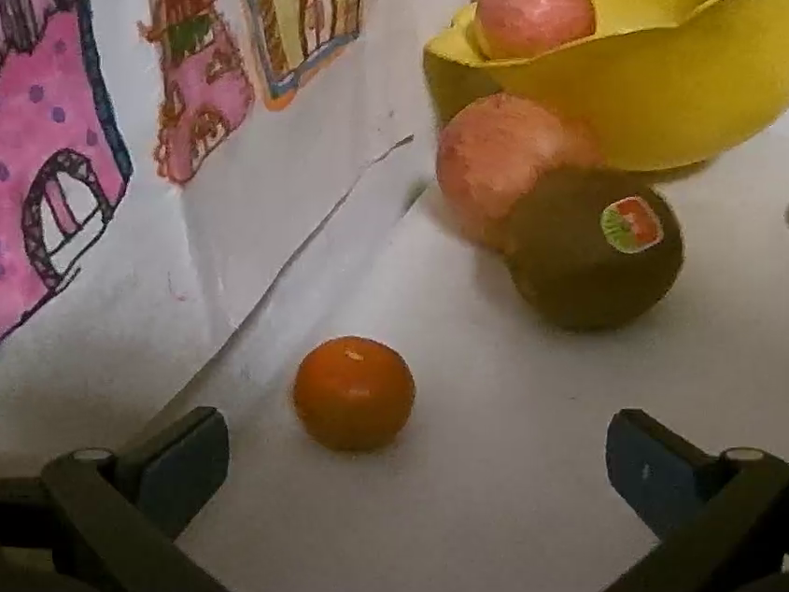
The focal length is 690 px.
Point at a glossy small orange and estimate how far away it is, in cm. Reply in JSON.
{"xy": [352, 392], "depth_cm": 18.4}
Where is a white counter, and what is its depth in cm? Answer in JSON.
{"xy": [737, 349], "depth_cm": 22.5}
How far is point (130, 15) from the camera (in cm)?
13.9
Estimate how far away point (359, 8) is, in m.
0.255
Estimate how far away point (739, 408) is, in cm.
20.0
